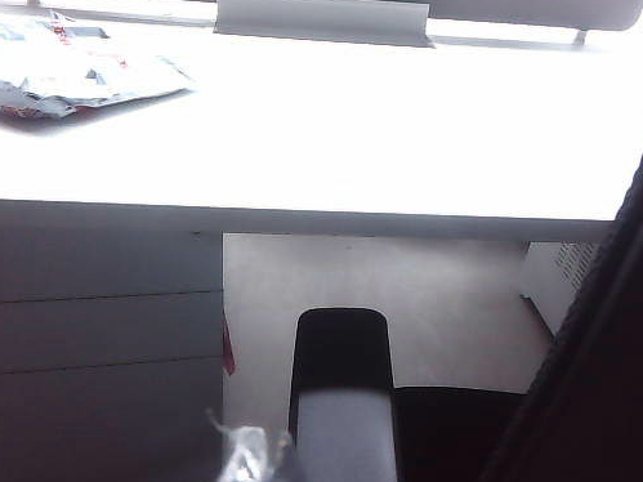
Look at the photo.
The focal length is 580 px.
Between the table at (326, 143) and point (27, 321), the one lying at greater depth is point (27, 321).
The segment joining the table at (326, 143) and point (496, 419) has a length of 13.1 inches.
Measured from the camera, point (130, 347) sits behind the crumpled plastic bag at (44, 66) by 9.3 inches.
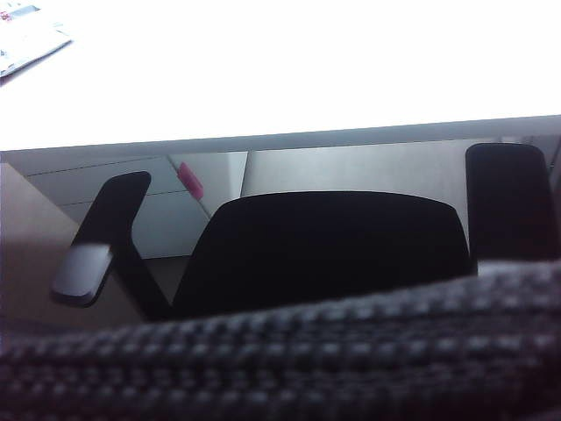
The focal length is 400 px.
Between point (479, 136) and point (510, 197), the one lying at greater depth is point (510, 197).
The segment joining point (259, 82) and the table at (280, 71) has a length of 1.2 inches.
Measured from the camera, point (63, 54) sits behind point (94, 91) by 4.8 inches.
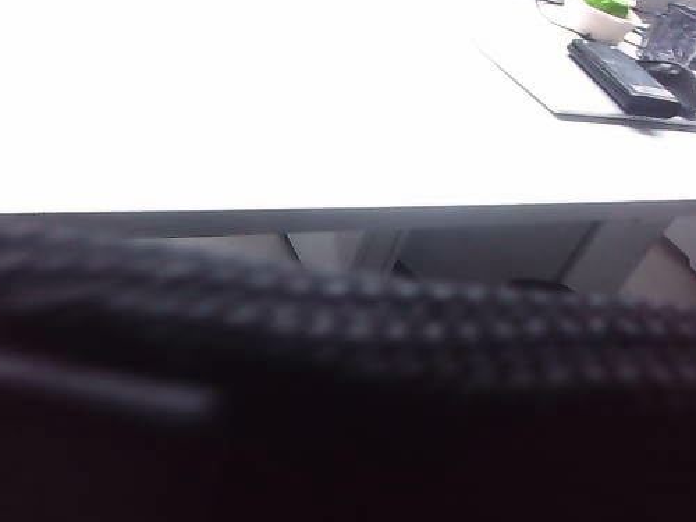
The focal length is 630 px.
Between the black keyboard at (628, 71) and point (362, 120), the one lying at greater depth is the black keyboard at (628, 71).
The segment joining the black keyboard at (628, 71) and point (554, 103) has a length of 7.7 inches.
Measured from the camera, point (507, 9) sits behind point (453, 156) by 20.1 inches.
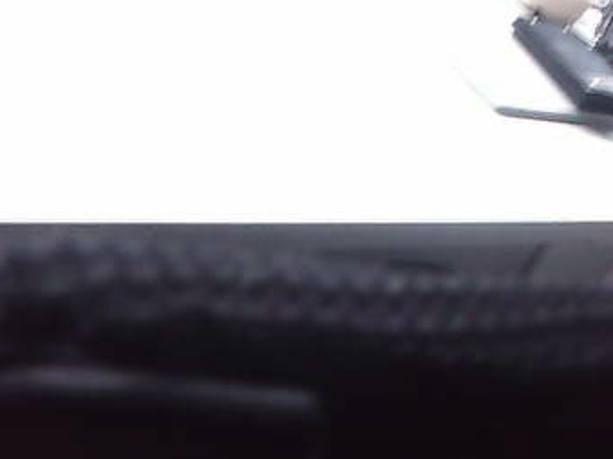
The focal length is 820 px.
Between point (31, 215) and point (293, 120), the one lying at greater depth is point (293, 120).
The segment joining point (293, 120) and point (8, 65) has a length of 7.9 inches.
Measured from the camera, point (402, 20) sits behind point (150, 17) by 9.5 inches.
